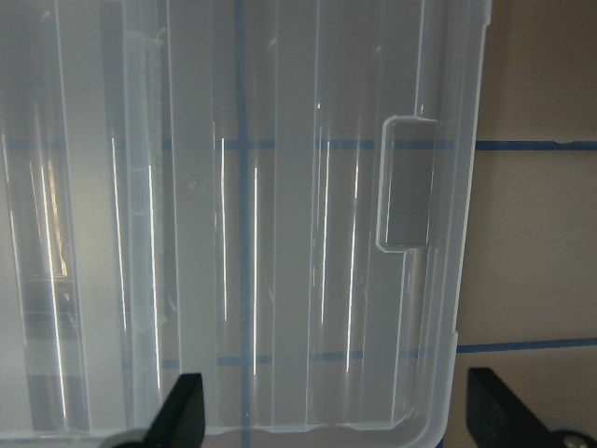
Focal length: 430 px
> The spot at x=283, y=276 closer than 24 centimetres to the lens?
No
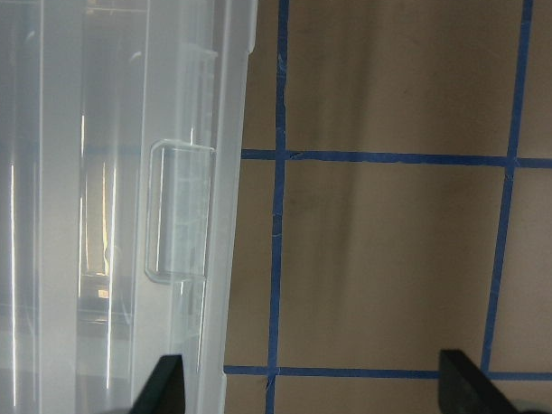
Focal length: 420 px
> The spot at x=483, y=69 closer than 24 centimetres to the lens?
No
